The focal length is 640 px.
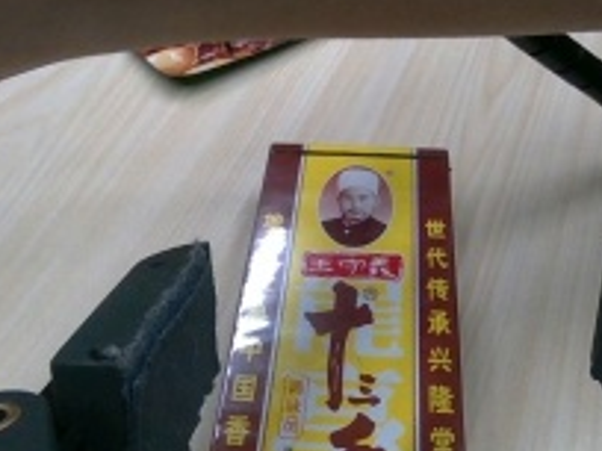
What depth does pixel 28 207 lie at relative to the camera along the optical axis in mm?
232

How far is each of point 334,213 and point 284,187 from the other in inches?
0.75

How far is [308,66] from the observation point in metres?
0.280

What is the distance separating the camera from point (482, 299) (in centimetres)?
19.8

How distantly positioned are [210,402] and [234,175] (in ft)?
0.295

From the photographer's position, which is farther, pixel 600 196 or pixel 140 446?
pixel 600 196

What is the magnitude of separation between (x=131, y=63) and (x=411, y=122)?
12.6 cm

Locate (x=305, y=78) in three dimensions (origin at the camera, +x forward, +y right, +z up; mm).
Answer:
(275, 2, 63)

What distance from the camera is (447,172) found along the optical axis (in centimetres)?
19.9

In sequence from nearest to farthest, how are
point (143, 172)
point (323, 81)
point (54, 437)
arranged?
point (54, 437), point (143, 172), point (323, 81)

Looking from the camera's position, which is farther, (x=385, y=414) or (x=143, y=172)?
(x=143, y=172)

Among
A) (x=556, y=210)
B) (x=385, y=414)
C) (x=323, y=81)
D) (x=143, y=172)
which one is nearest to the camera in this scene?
(x=385, y=414)

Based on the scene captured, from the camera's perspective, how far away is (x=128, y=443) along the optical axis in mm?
71

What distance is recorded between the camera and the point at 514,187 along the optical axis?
0.751ft

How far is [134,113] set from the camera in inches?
10.40

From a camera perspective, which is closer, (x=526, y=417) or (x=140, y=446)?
(x=140, y=446)

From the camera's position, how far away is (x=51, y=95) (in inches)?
10.78

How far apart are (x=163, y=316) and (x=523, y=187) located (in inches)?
7.04

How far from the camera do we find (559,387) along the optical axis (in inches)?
6.96

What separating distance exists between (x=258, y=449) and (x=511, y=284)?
0.330 feet

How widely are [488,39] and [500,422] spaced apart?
0.609ft

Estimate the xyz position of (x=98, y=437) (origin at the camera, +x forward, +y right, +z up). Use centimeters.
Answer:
(7.1, -2.2, -2.3)

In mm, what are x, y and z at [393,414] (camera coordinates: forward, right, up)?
(148, 22, -45)
